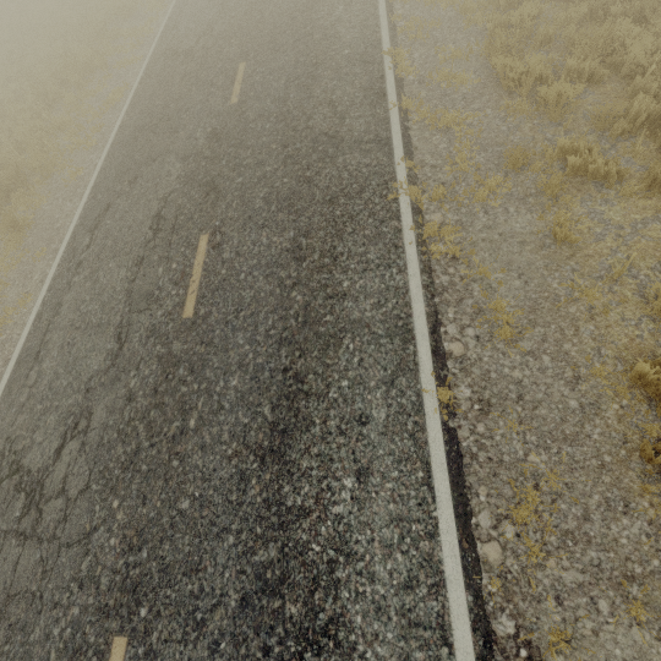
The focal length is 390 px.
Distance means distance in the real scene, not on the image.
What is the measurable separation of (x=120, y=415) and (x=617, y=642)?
628 cm

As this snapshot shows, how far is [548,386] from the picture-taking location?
465cm

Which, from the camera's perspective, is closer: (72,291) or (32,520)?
(32,520)

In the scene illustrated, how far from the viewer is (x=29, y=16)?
17240 millimetres

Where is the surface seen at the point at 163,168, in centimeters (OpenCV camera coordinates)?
(-370, -360, 868)

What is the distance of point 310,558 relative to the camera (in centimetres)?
426

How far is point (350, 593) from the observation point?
4033mm

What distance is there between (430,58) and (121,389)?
8.99 m

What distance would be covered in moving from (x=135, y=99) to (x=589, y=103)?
36.4 feet

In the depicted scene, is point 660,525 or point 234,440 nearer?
point 660,525

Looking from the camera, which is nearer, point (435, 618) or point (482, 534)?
point (435, 618)

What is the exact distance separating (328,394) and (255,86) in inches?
317

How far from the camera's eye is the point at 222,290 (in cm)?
643

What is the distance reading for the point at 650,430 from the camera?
409 cm

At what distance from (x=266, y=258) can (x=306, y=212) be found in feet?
3.70

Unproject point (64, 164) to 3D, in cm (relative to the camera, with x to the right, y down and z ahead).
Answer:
(-710, -443, 1047)

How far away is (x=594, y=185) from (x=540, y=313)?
239 centimetres

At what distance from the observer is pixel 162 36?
12.6 metres

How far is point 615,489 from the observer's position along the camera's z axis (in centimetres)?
402

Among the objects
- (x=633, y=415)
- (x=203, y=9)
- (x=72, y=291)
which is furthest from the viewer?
(x=203, y=9)

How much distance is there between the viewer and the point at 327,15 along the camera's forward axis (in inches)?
398

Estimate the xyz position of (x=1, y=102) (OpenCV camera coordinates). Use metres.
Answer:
(-11.70, -8.14, 13.97)

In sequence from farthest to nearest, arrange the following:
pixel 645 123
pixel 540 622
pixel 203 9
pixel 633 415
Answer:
pixel 203 9, pixel 645 123, pixel 633 415, pixel 540 622
